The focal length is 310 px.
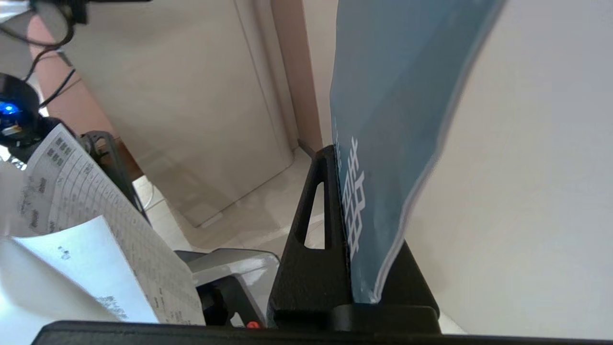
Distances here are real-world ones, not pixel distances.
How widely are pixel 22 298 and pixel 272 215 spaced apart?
827mm

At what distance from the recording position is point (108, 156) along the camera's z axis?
1.758ft

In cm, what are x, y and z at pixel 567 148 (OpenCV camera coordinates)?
(21.4, -1.8, 24.9)

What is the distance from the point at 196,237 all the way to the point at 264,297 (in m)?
0.451

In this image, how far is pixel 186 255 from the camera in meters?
0.756

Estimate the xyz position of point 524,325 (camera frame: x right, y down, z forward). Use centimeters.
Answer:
(33.3, 23.3, 46.3)

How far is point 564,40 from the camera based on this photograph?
0.685 feet

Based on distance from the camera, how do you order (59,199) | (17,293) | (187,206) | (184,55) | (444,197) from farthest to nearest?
(187,206) > (184,55) > (444,197) > (59,199) > (17,293)

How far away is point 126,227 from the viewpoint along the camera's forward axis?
1.165 ft

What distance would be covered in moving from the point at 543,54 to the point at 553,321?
1.214ft

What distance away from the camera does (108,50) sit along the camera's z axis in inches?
24.32

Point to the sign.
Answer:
[397, 120]

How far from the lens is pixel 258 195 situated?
106.5 centimetres

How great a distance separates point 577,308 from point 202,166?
0.838 metres

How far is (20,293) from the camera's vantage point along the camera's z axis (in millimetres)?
188

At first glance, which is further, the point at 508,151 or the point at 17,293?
the point at 508,151

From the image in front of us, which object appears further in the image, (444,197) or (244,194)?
(244,194)

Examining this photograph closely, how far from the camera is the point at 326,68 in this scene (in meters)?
0.494
